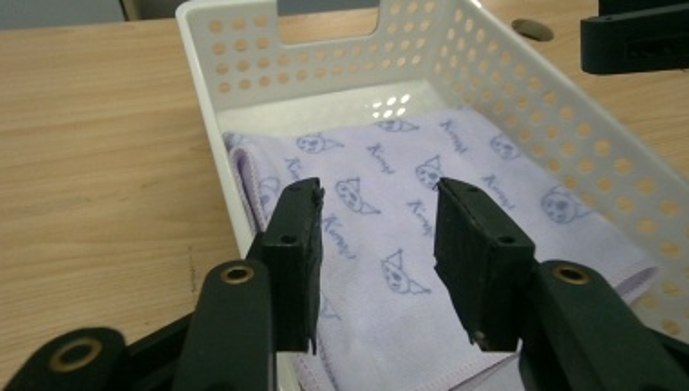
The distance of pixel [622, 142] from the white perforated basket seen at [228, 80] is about 9.8 inches.
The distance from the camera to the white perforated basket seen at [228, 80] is 11.1 inches.
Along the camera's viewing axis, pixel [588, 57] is 6.7 inches out.
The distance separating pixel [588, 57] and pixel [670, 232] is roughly 4.0 inches.
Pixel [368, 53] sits 12.3 inches from the camera.
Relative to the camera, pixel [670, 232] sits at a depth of 7.8 inches.
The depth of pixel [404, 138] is 10.4 inches.
